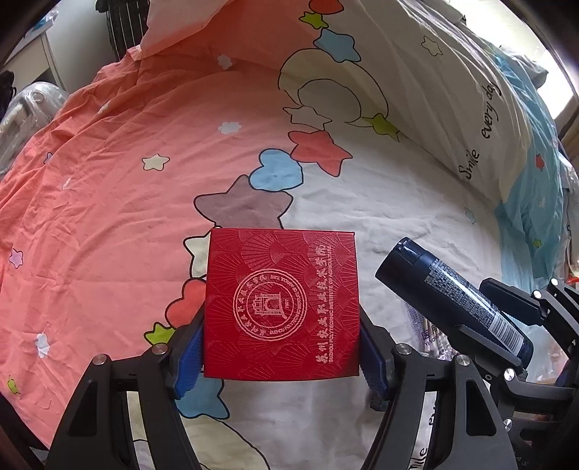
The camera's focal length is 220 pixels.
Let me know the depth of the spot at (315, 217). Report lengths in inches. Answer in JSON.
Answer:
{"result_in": 9}
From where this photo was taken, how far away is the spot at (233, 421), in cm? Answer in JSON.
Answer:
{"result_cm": 14}
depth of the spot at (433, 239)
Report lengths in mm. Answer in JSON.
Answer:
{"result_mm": 237}
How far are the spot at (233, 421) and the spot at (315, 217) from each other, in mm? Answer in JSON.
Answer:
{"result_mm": 207}
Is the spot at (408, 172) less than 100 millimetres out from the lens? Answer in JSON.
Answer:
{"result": false}
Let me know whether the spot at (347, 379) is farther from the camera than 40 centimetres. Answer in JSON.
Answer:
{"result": false}
